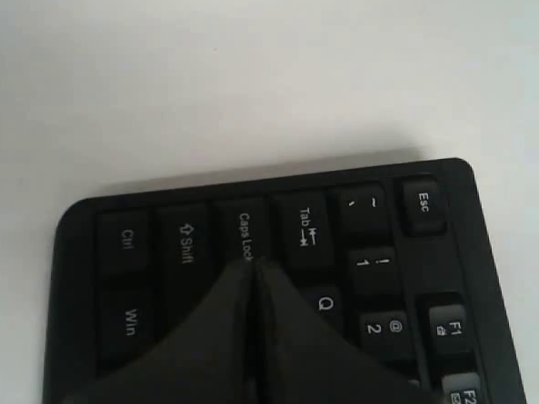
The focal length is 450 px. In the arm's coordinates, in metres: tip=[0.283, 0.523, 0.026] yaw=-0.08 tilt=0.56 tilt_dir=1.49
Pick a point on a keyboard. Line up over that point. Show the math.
Keyboard: pixel (382, 247)
Spot straight below the gripper: (249, 308)
Error right in the image: about 0.040 m
Error up in the image: about 0.019 m
Image right, in the arm's axes = (cos(yaw), sin(yaw)) = (cos(-0.08), sin(-0.08)) = (0.997, -0.080)
Image up, in the arm's axes = (-sin(yaw), cos(yaw)) = (0.080, 0.997)
Move = error right * image right + error up * image up = 0.040 * (0.997, -0.080) + 0.019 * (0.080, 0.997) = (0.041, 0.016) m
Goal = tip + move = (0.283, 0.523) + (0.041, 0.016) = (0.324, 0.539) m
Length of the move = sqrt(0.041^2 + 0.016^2) = 0.044 m
Lined up to begin with (within 0.02 m)? 0.044 >= 0.02, so no
